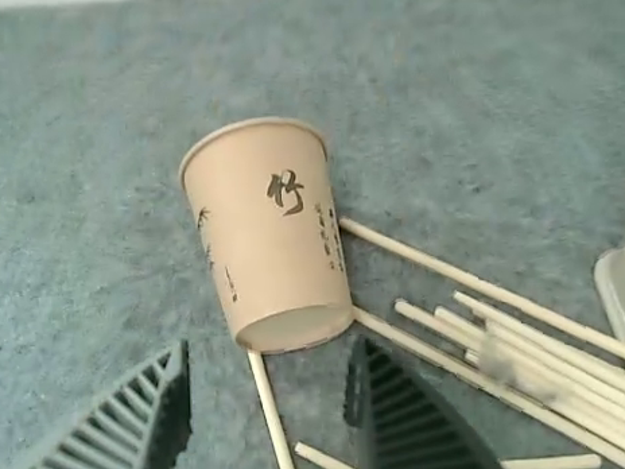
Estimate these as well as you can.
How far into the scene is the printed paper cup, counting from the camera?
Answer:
248 mm
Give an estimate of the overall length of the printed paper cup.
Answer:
104 mm
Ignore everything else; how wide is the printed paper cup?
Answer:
59 mm
